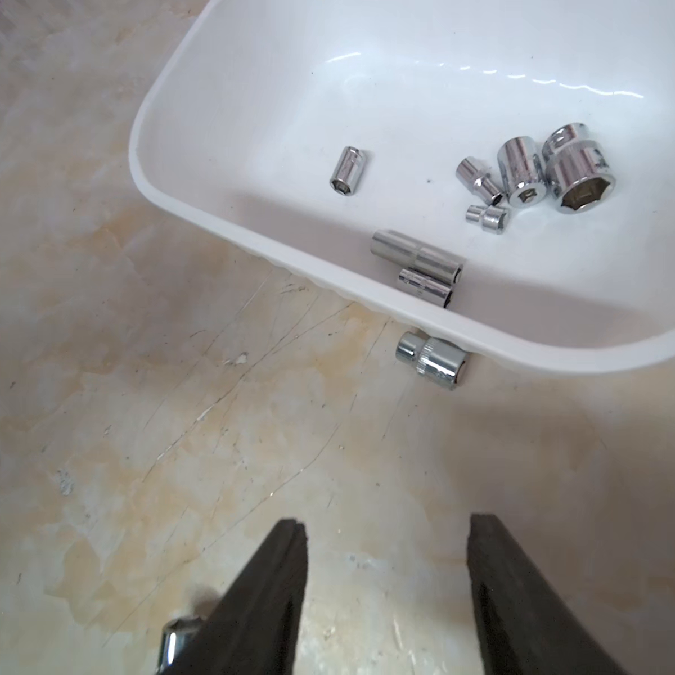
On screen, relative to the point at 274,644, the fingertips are higher.
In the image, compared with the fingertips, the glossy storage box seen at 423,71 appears higher.
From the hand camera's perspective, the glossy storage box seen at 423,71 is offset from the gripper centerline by 11.7 cm up.
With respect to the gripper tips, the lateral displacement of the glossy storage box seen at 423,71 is 2.3 cm to the right.
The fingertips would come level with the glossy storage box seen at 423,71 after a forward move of 20.2 cm.
